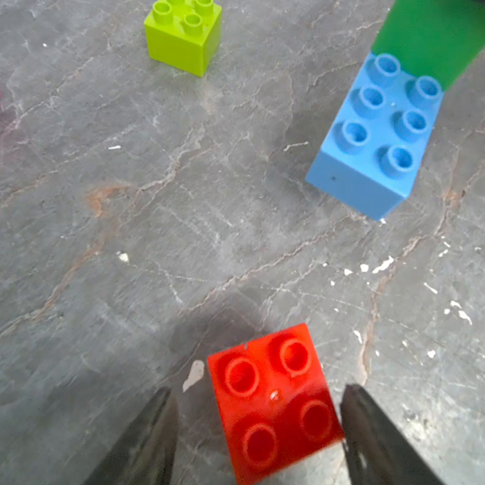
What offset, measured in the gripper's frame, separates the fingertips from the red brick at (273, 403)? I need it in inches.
Right 0.2 in, up 0.4 in, back 0.2 in.
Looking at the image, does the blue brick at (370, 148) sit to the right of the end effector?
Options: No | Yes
Yes
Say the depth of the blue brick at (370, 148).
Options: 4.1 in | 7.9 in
4.1 in
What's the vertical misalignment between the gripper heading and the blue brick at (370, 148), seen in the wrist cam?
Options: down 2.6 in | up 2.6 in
up 2.6 in
